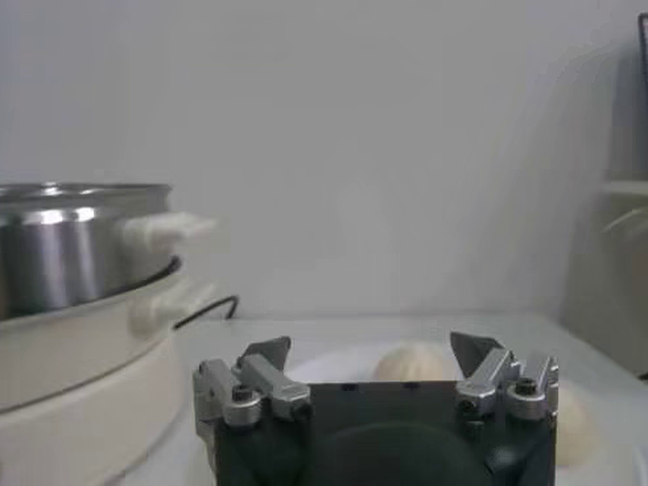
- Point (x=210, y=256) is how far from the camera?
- About 67 cm.
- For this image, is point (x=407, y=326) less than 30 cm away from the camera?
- No.
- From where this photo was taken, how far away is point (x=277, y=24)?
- It's roughly 62 cm from the lens.
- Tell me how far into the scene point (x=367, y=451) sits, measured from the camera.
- Looks like 12 cm.
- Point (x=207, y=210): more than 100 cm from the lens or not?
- No.
